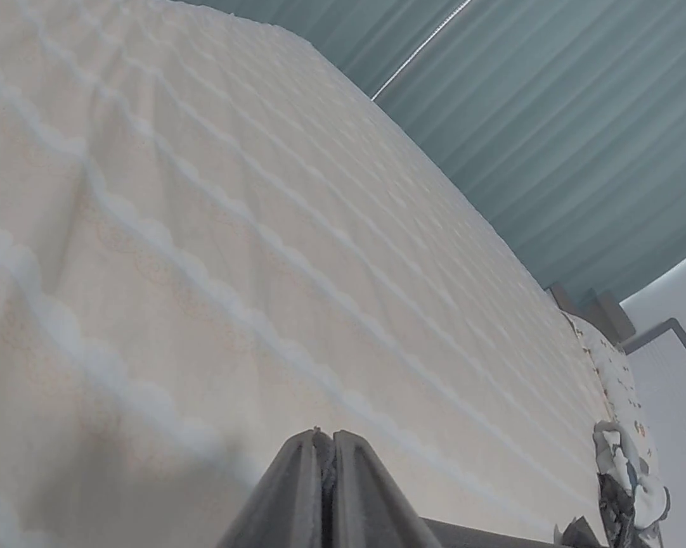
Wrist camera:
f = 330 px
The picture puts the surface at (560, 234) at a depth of 1.488 meters.
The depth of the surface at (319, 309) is 0.244 meters.
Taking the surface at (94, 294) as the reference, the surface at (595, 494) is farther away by 0.321 meters.
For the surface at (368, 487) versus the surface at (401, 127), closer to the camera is the surface at (368, 487).
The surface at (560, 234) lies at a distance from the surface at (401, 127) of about 0.961 meters.
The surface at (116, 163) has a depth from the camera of 0.184 meters.
